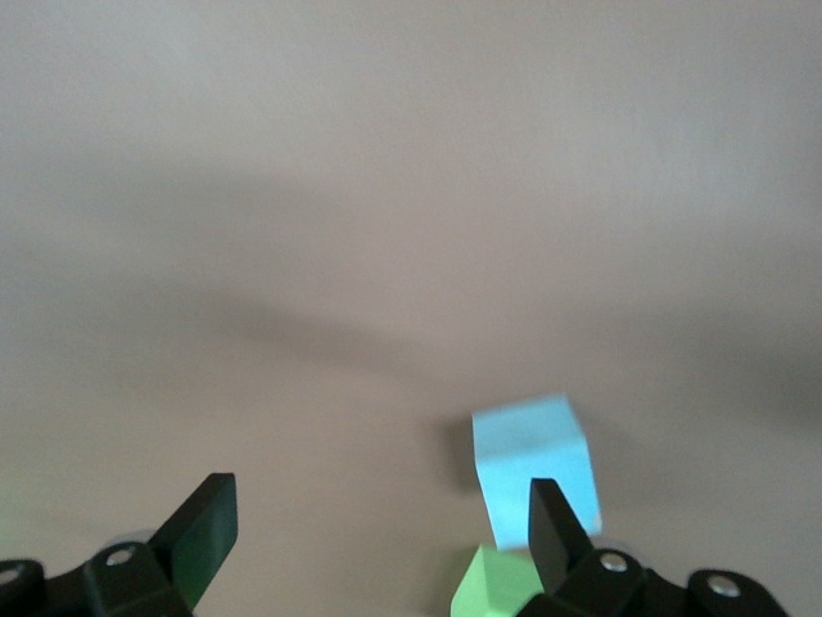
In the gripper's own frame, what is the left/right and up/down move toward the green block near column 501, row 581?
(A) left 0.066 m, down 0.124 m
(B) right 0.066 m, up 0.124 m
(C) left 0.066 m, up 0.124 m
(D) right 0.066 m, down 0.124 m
D
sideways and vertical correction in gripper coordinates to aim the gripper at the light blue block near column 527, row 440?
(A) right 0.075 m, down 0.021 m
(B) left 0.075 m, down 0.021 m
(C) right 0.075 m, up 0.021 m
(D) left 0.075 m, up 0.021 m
A
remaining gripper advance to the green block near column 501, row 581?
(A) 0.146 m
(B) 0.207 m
A
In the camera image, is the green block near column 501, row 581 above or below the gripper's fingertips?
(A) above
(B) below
B
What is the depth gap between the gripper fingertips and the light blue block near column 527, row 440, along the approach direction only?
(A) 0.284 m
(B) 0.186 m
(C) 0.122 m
C
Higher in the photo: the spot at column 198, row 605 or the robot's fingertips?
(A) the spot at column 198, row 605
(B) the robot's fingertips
B
